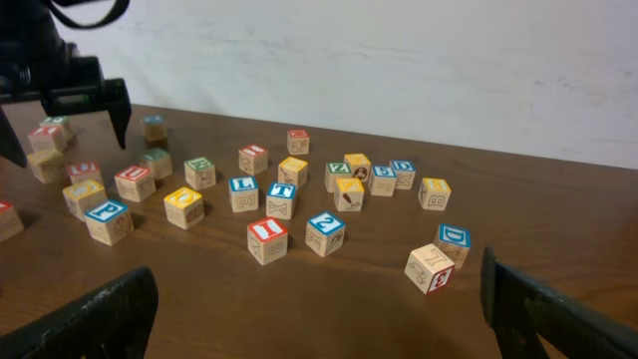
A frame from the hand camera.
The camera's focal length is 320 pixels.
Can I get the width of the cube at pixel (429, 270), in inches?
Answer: roughly 1.8 inches
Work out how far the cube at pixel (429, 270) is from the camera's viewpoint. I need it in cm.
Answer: roughly 29.3 centimetres
